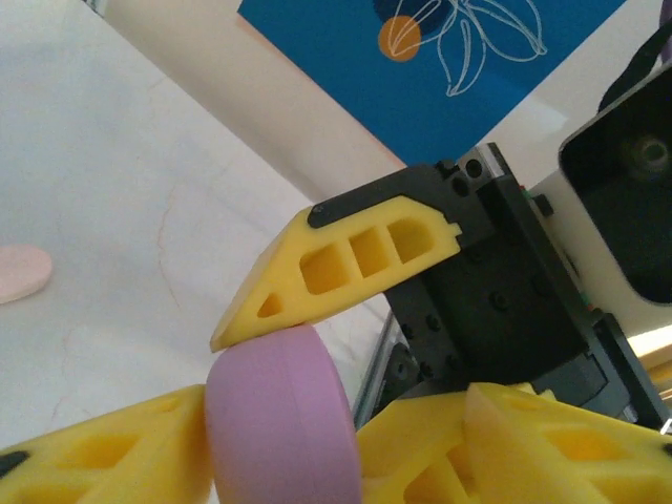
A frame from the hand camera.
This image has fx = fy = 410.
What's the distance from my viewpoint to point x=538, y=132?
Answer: 59.5cm
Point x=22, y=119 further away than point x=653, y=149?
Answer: yep
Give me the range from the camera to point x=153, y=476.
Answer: 6.3cm
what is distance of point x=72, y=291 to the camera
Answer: 36.5cm
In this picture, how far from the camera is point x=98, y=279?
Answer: 38.6cm
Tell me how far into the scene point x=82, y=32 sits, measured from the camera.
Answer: 59.4cm
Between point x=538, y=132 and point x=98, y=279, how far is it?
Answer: 59.1cm
